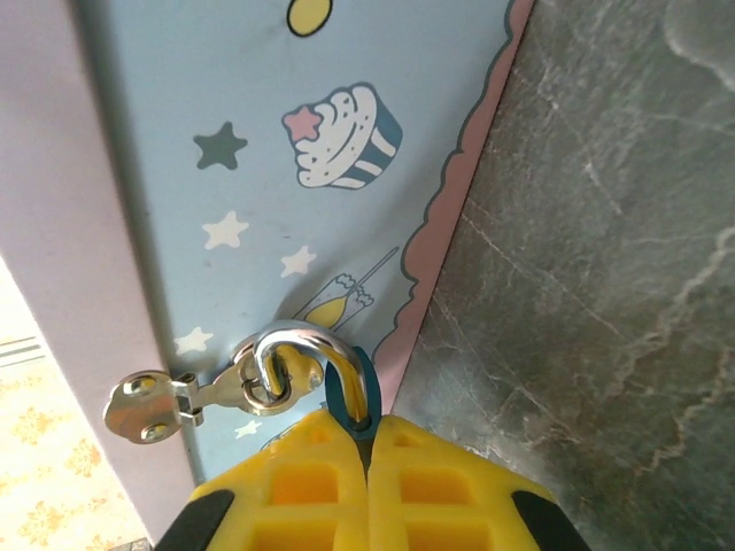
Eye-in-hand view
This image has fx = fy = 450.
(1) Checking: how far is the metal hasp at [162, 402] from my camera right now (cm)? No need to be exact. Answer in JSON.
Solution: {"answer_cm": 9}
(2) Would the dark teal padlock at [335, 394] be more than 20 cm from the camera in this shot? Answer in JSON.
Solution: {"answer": false}
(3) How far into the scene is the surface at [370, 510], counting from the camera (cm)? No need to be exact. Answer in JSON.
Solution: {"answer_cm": 6}
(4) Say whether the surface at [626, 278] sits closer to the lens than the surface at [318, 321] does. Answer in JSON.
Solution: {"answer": true}
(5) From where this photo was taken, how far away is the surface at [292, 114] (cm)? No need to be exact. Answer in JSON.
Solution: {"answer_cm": 6}
